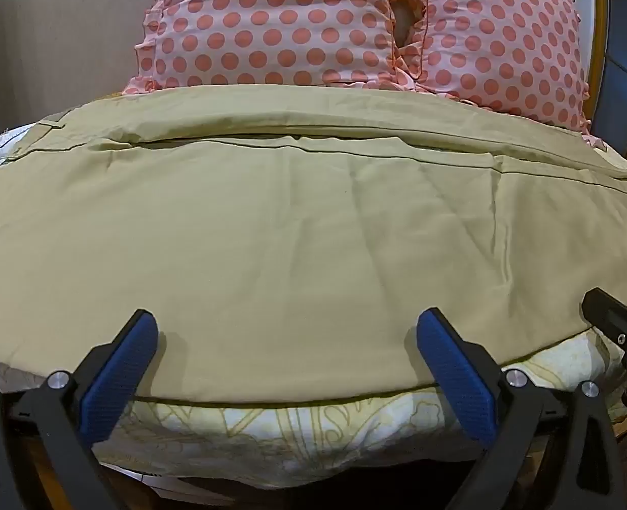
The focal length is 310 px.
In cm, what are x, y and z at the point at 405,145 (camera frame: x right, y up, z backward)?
(8.3, 9.5, -25.6)

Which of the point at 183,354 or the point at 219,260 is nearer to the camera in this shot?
the point at 183,354

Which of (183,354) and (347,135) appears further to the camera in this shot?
(347,135)

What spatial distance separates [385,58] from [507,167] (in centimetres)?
29.7

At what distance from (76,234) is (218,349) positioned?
12.1cm

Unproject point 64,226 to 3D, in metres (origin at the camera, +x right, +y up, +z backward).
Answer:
(-0.157, 0.015, -0.149)

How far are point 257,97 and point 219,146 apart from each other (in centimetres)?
11.5

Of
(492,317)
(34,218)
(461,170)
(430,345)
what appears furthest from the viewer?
(461,170)

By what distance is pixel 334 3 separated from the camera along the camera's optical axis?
0.371m

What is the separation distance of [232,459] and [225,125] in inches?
9.77

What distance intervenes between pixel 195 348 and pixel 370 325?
2.64 inches

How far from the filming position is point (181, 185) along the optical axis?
0.189 metres

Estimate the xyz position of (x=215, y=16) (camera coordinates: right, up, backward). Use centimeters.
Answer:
(-14.8, 37.3, -36.4)

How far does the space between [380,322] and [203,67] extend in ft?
1.553

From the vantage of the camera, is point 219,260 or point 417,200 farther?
point 417,200

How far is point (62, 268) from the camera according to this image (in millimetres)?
125

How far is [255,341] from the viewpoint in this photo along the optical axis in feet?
0.362

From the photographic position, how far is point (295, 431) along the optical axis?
9.0 centimetres

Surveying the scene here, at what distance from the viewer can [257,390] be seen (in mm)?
96

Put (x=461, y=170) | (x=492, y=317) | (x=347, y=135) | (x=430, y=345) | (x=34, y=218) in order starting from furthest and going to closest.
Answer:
(x=347, y=135) > (x=461, y=170) > (x=34, y=218) > (x=492, y=317) > (x=430, y=345)

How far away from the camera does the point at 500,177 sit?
231mm

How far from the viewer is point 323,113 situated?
26.4 centimetres

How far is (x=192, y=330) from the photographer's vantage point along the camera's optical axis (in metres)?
0.111
